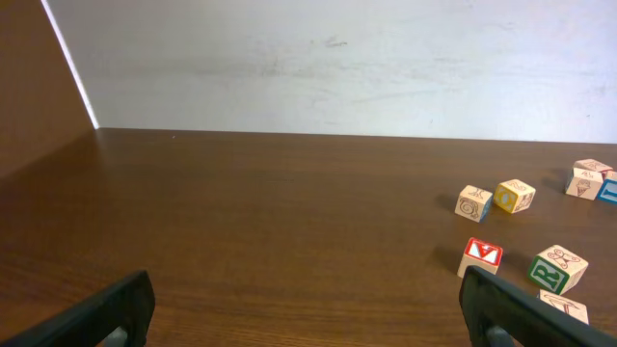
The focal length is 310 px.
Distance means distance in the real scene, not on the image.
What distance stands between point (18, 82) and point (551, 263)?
0.79m

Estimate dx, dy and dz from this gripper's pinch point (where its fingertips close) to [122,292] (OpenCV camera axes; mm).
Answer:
(-47, -4, -16)

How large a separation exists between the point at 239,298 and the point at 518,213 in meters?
0.35

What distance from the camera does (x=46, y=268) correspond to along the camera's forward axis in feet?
1.07

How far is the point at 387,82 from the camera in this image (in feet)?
1.85

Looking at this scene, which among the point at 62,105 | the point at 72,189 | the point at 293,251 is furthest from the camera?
the point at 62,105

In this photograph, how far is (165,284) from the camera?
306 millimetres

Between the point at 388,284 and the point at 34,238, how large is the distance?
1.341 ft

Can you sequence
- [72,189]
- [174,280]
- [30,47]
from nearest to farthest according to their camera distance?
[174,280] → [72,189] → [30,47]

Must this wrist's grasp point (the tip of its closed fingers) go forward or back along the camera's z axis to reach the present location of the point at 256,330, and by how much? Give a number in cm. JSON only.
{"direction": "forward", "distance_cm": 16.7}

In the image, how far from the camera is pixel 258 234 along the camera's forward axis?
1.213 feet

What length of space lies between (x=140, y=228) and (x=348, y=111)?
0.40m

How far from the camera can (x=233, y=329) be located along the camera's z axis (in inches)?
10.39

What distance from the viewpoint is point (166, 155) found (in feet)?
1.81

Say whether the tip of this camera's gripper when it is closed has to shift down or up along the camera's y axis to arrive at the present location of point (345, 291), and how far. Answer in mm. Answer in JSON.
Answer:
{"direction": "down", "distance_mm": 77}

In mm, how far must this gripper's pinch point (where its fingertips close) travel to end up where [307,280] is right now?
226

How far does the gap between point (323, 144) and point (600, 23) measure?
46.9cm

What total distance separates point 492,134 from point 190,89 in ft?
1.92

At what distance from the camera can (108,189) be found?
46.0 centimetres

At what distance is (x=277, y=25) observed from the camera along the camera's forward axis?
0.54 metres

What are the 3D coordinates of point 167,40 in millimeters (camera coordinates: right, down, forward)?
(-260, -244, 569)

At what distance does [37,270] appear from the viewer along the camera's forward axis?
32.4 centimetres

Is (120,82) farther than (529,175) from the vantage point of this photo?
Yes

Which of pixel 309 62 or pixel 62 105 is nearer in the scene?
pixel 309 62

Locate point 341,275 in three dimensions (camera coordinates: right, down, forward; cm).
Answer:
(3.3, 10.1, 31.4)

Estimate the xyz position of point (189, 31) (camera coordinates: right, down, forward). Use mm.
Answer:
(-214, -256, 556)

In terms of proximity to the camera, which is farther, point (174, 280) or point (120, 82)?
point (120, 82)
